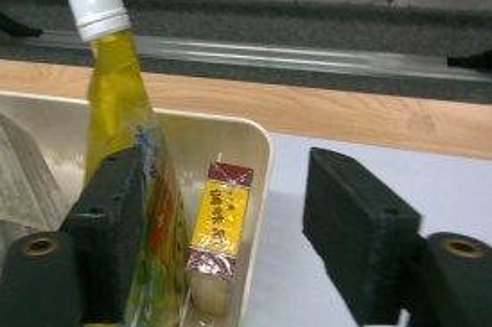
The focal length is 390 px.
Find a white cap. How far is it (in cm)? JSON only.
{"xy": [97, 9], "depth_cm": 14.9}
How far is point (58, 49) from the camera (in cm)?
136.5
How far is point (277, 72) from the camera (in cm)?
117.2
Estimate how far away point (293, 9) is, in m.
1.28
